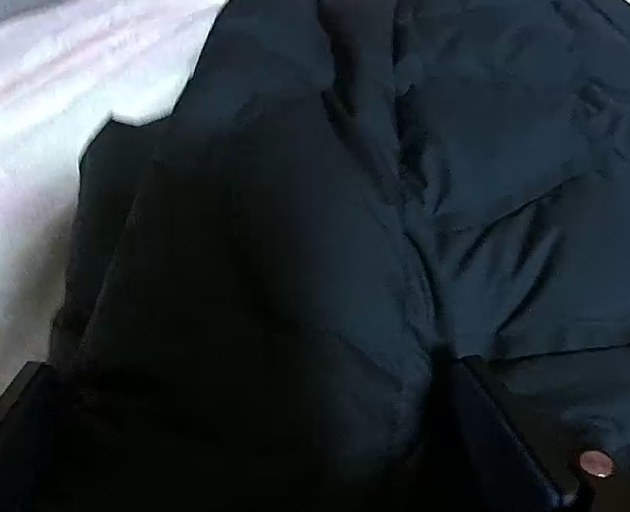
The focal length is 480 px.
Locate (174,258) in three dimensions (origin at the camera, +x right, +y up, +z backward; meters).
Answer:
(-0.032, -0.001, -0.106)

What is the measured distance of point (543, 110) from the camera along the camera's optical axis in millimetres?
137

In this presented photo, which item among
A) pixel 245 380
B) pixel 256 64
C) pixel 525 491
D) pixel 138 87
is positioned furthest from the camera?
pixel 138 87

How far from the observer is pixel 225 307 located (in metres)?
0.101

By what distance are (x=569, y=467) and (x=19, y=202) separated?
20.7cm

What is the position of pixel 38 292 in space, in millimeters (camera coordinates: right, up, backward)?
(-100, -15, -154)

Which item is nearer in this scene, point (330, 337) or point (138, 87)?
point (330, 337)

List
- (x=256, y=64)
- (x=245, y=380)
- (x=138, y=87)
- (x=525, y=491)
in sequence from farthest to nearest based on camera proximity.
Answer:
(x=138, y=87) → (x=256, y=64) → (x=245, y=380) → (x=525, y=491)

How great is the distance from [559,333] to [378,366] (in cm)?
4.2

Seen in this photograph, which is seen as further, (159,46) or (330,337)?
(159,46)

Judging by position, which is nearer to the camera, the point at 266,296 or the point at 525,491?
the point at 525,491

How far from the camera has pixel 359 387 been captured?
0.095m

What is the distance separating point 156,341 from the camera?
0.321ft

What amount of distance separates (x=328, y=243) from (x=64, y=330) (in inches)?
3.07

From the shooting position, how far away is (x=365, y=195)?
0.378ft

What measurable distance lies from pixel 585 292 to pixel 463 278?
3.1cm

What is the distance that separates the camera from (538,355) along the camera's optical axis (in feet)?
0.319

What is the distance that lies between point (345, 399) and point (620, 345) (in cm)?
6.7

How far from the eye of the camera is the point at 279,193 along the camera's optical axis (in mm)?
113

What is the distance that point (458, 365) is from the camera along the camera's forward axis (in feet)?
0.329

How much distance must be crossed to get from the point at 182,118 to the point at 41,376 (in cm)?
8.3

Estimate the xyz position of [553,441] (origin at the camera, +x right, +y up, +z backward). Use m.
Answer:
(0.045, -0.034, -0.077)

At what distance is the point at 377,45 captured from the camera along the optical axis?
159 millimetres
